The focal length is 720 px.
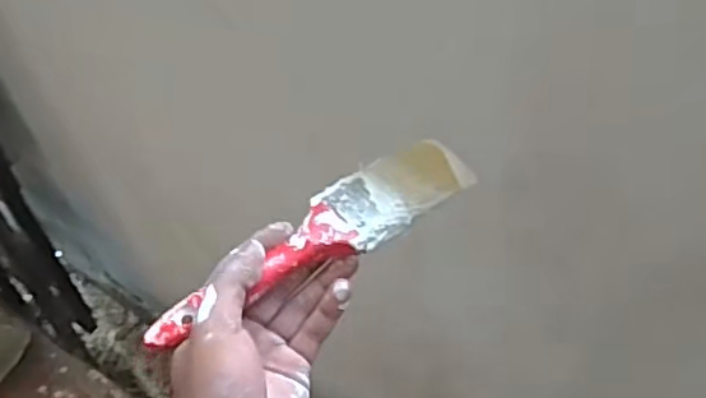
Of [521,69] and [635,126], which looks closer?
[635,126]

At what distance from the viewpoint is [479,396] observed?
3.171ft

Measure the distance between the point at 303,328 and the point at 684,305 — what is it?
1.101ft

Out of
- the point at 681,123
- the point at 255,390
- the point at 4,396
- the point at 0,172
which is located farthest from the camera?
the point at 4,396

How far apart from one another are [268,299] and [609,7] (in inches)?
13.34

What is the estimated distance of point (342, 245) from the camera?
0.41 meters

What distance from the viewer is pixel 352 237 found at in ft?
1.36

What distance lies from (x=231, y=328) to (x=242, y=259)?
39 mm

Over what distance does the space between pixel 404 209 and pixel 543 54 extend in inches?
9.64

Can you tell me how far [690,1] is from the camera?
502 millimetres

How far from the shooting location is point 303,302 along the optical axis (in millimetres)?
422

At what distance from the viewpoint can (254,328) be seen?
42.2 cm

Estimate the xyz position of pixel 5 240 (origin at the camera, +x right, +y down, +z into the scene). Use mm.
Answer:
(-657, 78, 1353)

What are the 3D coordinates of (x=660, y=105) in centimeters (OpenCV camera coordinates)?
(23.1, -7.0, 53.7)

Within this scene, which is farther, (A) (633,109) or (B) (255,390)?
(A) (633,109)

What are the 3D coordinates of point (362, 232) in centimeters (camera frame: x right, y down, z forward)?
(0.6, 2.0, 41.8)

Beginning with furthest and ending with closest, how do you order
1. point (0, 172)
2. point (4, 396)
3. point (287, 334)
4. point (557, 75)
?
1. point (4, 396)
2. point (0, 172)
3. point (557, 75)
4. point (287, 334)

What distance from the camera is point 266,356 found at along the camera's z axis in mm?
413

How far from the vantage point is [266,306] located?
428mm

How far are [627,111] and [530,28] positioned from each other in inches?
4.22

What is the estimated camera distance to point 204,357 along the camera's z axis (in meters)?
0.36

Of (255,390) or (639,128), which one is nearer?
(255,390)
